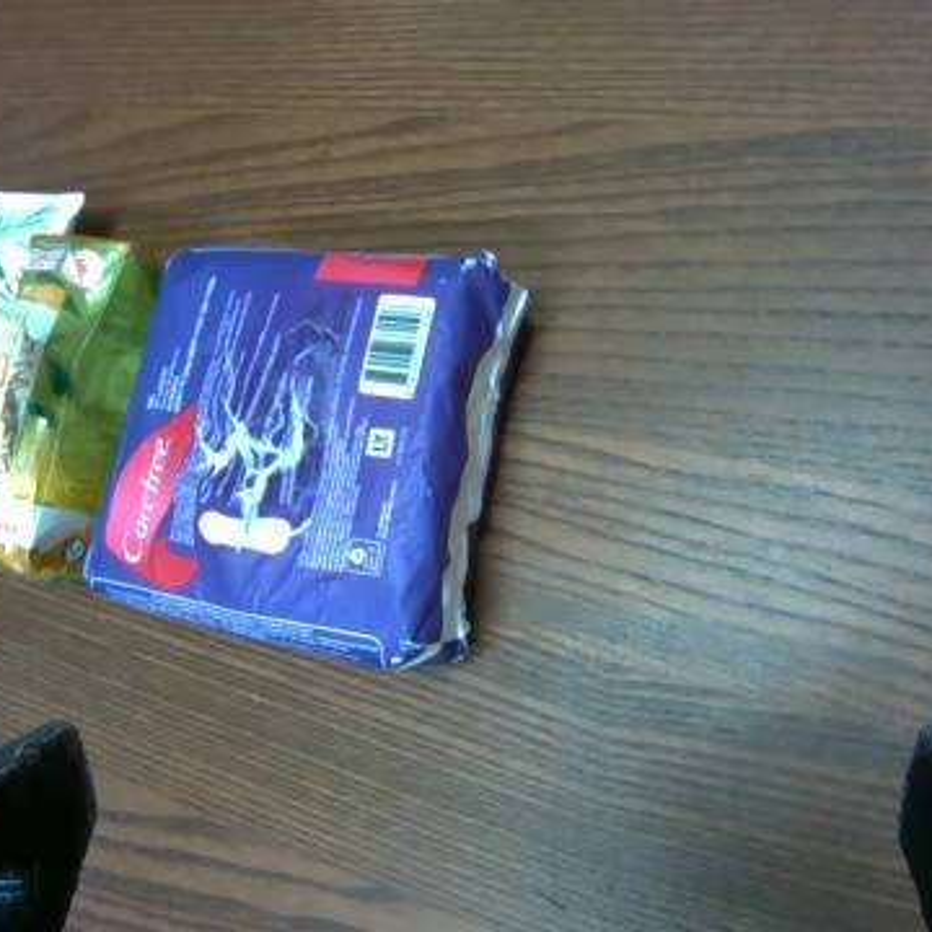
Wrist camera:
Q: Sideways adjustment for the barcode near (405,311)? Use a full sentence.
A: The lateral move that lines the hand up with the barcode near (405,311) is 2.8cm to the left.
Q: Sideways adjustment for the green-yellow foil packet near (76,314)? Use a full sentence.
A: The lateral move that lines the hand up with the green-yellow foil packet near (76,314) is 15.7cm to the left.
Q: Along the approach axis only, how far from the fingertips to the barcode near (405,311)? Use a full sentence.
A: To be level with the barcode near (405,311), the gripper must still advance 18.3cm.
Q: Robot, how far up or down in your own frame do you need to shift to line up with the barcode near (405,311)? Use a full sentence.
A: On the wrist cam picture, the barcode near (405,311) is away from where the fingers aim, vertically, by 0.6cm up.
Q: Quick one: depth of the green-yellow foil packet near (76,314)? Use a full sentence.
A: Relative to the camera, the green-yellow foil packet near (76,314) sits at a depth of 31.2cm.
